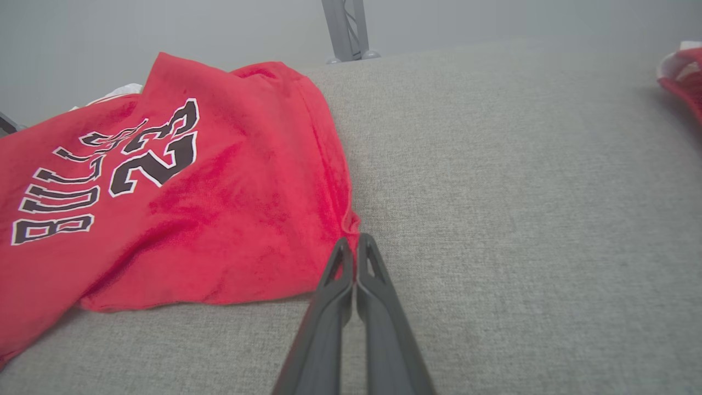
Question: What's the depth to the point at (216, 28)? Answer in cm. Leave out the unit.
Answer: 51.0

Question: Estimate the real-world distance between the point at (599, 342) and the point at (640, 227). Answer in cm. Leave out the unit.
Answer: 6.1

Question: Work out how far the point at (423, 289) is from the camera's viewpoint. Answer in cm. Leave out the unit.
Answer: 12.3

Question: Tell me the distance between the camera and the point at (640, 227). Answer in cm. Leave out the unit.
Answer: 11.9

